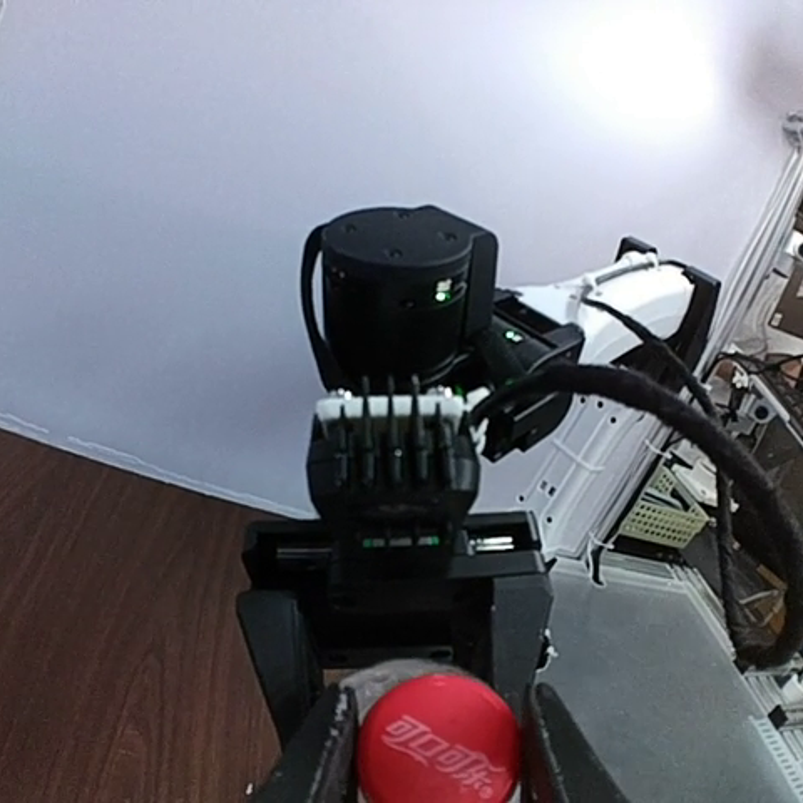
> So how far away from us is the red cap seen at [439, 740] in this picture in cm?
Roughly 8.2 centimetres.
